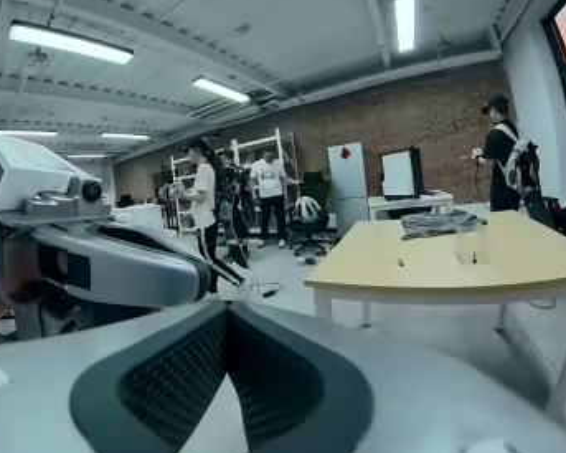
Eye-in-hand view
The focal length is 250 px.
[request] What's the depth to point x=434, y=73?
[reply] The range from the camera to point x=434, y=73 is 3.59 metres.
[request] What's the distance to point x=261, y=4 from the camera position?
[reply] From where the picture was taken, point x=261, y=4 is about 1.99 metres away.
[request] Give the depth of point x=332, y=96 relative to the camera.
[reply] From where the picture was taken, point x=332, y=96 is about 4.50 metres away.
[request] Which is nearest the camera out of point x=50, y=68 and point x=228, y=410?
[reply] Of point x=50, y=68 and point x=228, y=410, the shallower in depth is point x=228, y=410.
[request] What distance separates point x=208, y=182 from the camera?
[reply] Point x=208, y=182 sits 2.08 metres from the camera.
[request] Point x=400, y=314 is how far from the camera?
[reply] In camera coordinates, point x=400, y=314 has a depth of 2.00 metres.
[request] Checking: how far is point x=208, y=182 from point x=50, y=68?
[reply] In the real scene, point x=208, y=182 and point x=50, y=68 are separated by 2.91 metres, point to point.
